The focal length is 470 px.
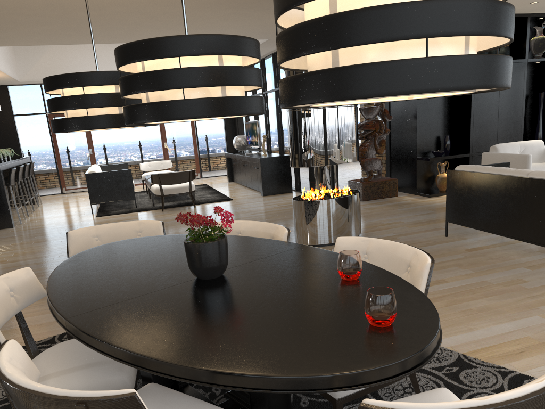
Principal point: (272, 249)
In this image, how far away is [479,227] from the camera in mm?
4731

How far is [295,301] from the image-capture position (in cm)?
167

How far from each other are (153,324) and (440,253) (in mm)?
3729

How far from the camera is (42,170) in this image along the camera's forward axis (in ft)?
39.5

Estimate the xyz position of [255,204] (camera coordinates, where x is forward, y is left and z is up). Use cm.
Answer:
(838, 31, 81)

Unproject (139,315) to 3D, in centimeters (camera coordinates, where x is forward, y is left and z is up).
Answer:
(165, 47, -23)

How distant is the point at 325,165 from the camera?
17.1ft

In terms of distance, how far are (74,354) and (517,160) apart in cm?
588

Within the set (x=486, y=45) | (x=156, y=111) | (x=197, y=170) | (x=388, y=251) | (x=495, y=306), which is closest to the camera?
(x=486, y=45)

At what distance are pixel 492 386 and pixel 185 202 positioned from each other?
751 centimetres

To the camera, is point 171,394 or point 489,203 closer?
point 171,394

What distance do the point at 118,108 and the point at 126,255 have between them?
29.2 inches

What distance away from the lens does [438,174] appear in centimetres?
782

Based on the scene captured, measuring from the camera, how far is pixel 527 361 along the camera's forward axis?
2.61m

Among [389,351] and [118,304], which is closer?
[389,351]

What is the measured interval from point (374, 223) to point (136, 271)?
14.7 ft

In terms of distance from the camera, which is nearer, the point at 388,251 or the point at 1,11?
the point at 388,251

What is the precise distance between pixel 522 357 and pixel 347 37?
7.83 ft

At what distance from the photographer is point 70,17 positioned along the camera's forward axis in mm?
5479

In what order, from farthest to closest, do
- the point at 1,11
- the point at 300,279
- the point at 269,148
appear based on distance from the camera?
1. the point at 269,148
2. the point at 1,11
3. the point at 300,279

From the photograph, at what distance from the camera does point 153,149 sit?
47.6 feet

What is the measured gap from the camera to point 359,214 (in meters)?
5.48

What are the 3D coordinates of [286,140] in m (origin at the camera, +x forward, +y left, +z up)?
(9.76, -0.28, 2.27)
